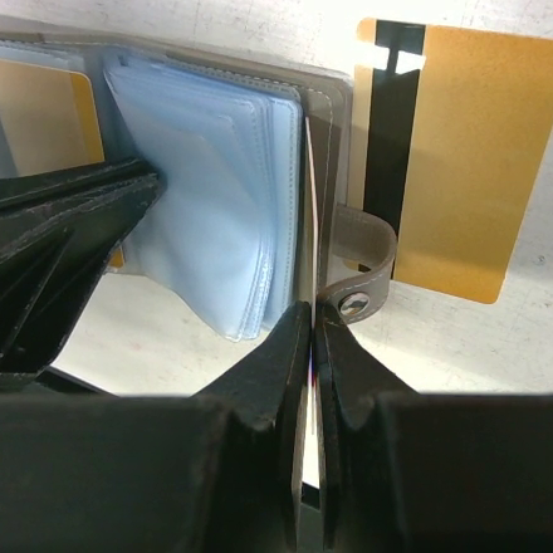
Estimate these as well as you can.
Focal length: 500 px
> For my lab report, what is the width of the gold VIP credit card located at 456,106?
Best guess: 5.3 cm.
